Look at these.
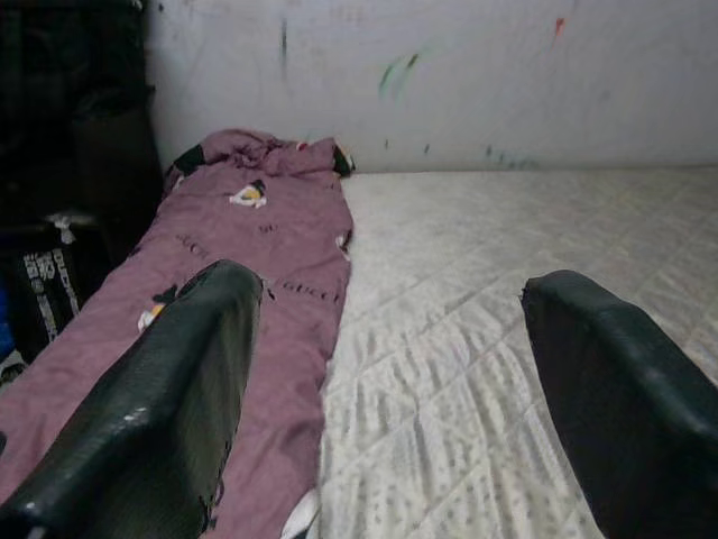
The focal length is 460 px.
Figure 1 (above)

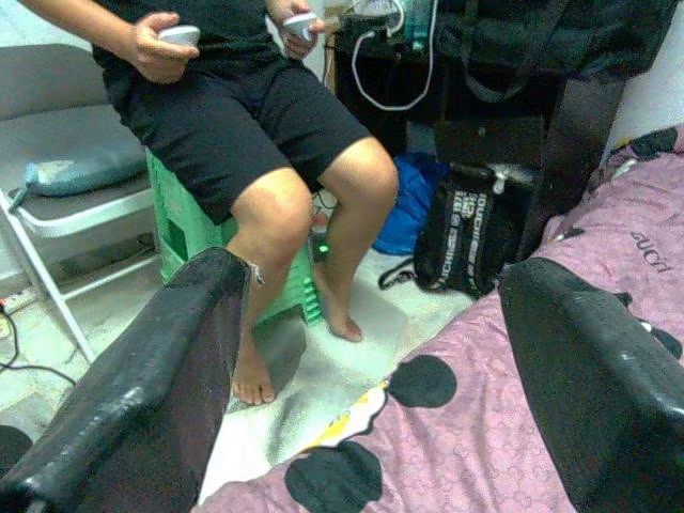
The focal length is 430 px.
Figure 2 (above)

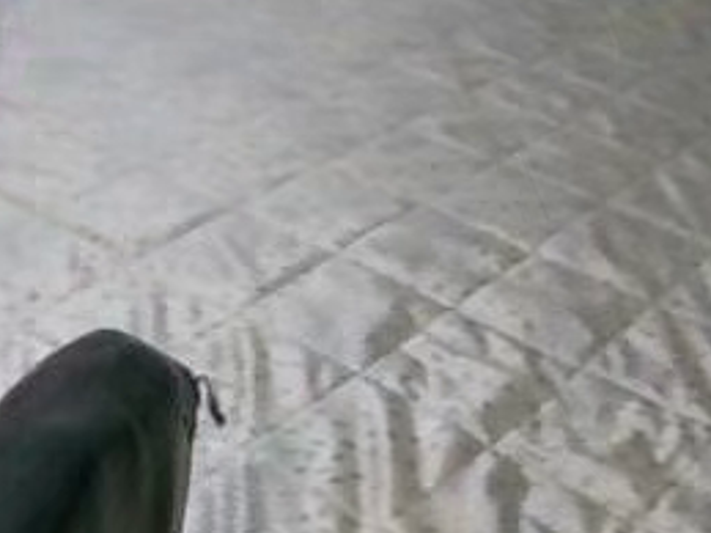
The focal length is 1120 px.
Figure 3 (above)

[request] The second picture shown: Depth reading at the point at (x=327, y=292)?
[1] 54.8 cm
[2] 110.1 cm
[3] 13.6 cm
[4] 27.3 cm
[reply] [2] 110.1 cm
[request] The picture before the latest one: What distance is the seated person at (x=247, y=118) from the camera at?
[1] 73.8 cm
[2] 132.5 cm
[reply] [1] 73.8 cm
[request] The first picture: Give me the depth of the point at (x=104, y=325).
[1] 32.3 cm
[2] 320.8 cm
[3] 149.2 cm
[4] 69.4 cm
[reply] [4] 69.4 cm
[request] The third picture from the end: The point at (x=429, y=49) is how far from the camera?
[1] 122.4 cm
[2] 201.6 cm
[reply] [1] 122.4 cm
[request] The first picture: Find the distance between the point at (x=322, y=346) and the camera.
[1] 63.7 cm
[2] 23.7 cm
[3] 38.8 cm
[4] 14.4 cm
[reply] [1] 63.7 cm
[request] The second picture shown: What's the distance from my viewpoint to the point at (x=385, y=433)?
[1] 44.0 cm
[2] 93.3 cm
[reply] [1] 44.0 cm
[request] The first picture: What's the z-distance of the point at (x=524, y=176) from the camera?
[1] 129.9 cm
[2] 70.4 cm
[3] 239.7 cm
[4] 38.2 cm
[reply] [1] 129.9 cm
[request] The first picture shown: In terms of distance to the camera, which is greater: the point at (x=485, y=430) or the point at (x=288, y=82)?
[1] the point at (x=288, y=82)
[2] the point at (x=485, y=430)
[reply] [1] the point at (x=288, y=82)
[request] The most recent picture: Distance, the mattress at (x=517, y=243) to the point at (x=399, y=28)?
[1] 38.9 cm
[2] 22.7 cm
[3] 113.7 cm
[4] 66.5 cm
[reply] [1] 38.9 cm
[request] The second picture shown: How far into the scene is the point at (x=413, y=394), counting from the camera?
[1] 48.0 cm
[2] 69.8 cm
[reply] [1] 48.0 cm
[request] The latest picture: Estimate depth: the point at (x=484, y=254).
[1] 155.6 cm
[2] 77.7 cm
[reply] [2] 77.7 cm
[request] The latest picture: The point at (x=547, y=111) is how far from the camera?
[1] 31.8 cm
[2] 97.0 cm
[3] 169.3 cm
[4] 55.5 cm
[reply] [2] 97.0 cm
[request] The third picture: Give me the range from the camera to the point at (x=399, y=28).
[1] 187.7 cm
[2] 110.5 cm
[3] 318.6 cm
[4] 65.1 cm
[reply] [2] 110.5 cm
